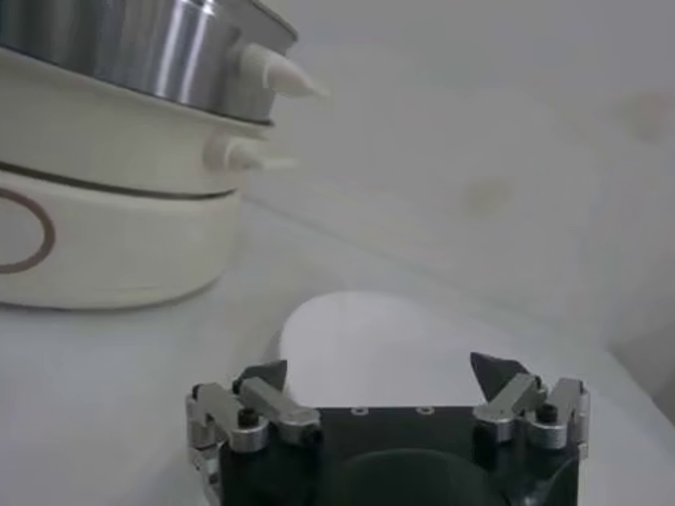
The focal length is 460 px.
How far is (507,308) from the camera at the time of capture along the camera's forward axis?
0.68 metres

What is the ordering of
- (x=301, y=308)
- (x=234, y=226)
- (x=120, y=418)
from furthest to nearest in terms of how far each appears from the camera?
(x=234, y=226) → (x=301, y=308) → (x=120, y=418)

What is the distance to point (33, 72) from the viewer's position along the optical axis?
238mm

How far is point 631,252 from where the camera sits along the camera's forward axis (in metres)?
0.63

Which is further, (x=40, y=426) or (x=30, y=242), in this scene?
(x=30, y=242)

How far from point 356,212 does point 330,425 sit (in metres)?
0.55

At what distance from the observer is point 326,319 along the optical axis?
383 mm

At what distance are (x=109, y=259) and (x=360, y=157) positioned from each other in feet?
1.45

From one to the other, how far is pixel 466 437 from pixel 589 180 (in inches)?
23.01

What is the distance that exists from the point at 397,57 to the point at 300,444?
0.60m

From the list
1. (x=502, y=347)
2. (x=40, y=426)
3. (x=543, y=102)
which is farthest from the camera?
(x=543, y=102)

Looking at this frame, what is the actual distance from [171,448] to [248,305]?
0.18 m

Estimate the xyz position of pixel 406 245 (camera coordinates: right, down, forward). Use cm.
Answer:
(10.5, -1.1, 69.0)

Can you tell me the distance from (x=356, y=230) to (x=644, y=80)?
0.44m

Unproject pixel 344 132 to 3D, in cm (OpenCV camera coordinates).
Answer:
(1.1, -17.6, 67.0)

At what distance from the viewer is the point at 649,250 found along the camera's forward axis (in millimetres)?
623

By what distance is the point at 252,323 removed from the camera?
1.242ft

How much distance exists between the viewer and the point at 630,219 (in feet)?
2.03

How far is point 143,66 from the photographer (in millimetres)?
258

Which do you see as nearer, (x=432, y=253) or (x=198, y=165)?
(x=198, y=165)

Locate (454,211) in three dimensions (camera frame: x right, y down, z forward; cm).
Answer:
(17.3, -6.2, 66.4)

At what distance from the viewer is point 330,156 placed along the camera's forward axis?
0.68m

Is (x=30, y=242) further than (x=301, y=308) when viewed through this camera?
No
